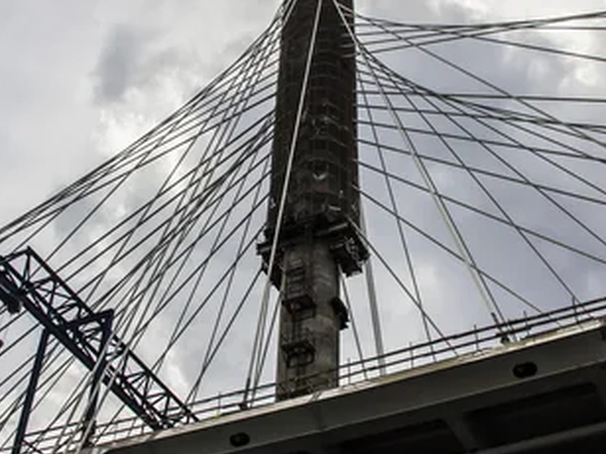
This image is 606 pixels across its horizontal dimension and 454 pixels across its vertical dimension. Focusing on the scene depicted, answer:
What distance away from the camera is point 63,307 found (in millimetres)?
34822

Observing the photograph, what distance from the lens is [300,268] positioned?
119 ft

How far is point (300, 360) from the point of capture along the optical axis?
34.7 metres

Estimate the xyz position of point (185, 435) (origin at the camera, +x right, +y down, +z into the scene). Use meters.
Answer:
(-2.52, 4.46, 22.00)

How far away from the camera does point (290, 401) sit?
841 inches

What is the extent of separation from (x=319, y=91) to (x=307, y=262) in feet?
26.0

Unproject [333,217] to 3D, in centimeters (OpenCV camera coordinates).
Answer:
(111, -37, 3731)

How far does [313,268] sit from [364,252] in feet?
7.12

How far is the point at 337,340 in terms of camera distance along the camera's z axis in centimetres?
3592

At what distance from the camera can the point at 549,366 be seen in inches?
770

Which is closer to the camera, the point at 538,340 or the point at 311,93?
the point at 538,340

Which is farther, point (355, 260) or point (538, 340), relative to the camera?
point (355, 260)

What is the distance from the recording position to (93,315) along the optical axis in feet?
113

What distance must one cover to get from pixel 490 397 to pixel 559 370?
142cm

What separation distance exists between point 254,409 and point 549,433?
238 inches

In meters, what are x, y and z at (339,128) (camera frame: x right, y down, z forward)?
(1.43, -3.89, 39.93)

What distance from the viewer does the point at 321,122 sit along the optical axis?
131ft

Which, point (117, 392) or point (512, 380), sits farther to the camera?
point (117, 392)

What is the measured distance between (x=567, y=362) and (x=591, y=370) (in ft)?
1.45

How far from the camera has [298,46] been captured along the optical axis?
141ft

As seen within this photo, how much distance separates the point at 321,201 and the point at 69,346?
1050 cm
